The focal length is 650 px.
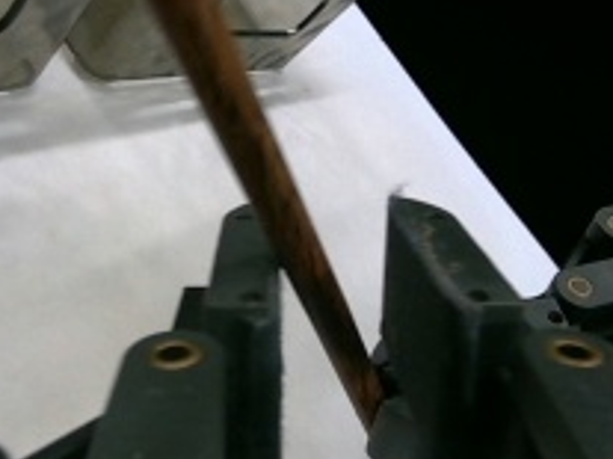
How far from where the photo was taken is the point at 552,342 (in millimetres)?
72

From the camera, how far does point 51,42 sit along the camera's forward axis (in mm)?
207

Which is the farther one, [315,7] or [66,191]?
[315,7]

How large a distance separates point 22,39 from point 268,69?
17.5 centimetres

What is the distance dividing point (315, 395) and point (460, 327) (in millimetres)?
183

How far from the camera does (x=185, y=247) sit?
9.55 inches

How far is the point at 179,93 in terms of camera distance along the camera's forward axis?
0.289 metres

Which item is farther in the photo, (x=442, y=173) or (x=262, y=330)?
(x=442, y=173)

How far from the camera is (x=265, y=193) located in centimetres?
7.6

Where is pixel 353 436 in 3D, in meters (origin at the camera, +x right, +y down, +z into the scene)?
(0.018, 0.080, 0.253)

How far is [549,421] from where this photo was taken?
0.205 ft

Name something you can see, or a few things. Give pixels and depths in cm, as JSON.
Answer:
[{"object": "chopstick", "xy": [247, 149], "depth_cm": 8.4}]

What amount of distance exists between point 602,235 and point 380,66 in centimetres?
35.5

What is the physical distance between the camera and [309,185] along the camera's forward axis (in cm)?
32.5

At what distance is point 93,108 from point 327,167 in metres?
0.139

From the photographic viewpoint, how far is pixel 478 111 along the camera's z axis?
1.145m

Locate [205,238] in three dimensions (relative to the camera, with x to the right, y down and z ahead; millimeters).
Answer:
(-40, 3, 253)

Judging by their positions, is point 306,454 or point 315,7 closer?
point 306,454
